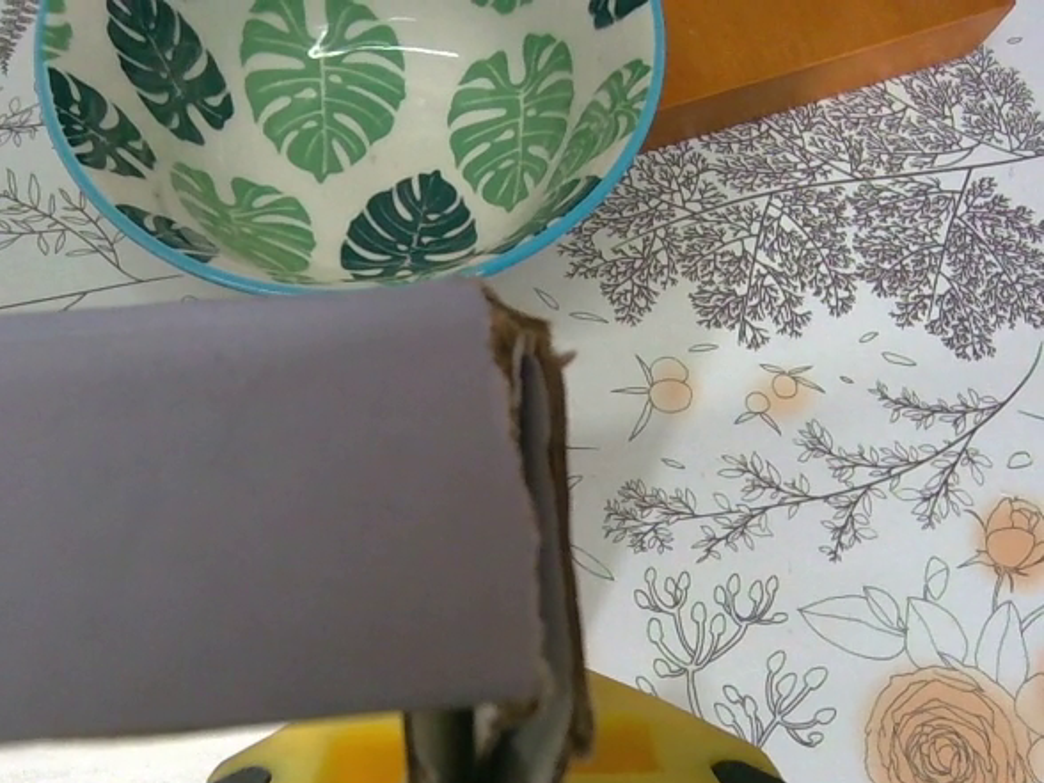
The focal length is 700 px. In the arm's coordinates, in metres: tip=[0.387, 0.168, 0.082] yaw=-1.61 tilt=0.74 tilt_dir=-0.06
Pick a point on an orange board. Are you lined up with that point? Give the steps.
Orange board: pixel (798, 52)
Spot straight below the gripper: (480, 670)
Gap right in the image ~ 0.088 m
Gap up in the image ~ 0.158 m
Image right, in the arm's axes = (cos(yaw), sin(yaw)) = (cos(-1.61), sin(-1.61)) = (-0.039, -0.999)
Image up, in the arm's axes = (-sin(yaw), cos(yaw)) = (0.999, -0.039)
Move = gap right * image right + gap up * image up = 0.088 * (-0.039, -0.999) + 0.158 * (0.999, -0.039) = (0.154, -0.094) m
Target = tip + move = (0.387, 0.168) + (0.154, -0.094) = (0.541, 0.074) m
Length of the move = sqrt(0.154**2 + (-0.094)**2) = 0.180 m
Lined up (within 0.02 m)? 0.180 >= 0.02, so no
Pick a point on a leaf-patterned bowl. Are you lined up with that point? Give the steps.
Leaf-patterned bowl: pixel (345, 123)
Spot straight below the gripper: (480, 670)
Gap right in the image ~ -0.033 m
Gap up in the image ~ 0.136 m
Image right, in the arm's axes = (cos(yaw), sin(yaw)) = (cos(-1.61), sin(-1.61)) = (-0.039, -0.999)
Image up, in the arm's axes = (-sin(yaw), cos(yaw)) = (0.999, -0.039)
Move = gap right * image right + gap up * image up = -0.033 * (-0.039, -0.999) + 0.136 * (0.999, -0.039) = (0.137, 0.028) m
Target = tip + move = (0.387, 0.168) + (0.137, 0.028) = (0.524, 0.196) m
Length of the move = sqrt(0.137**2 + 0.028**2) = 0.140 m
Lined up (within 0.02 m)? 0.140 >= 0.02, so no
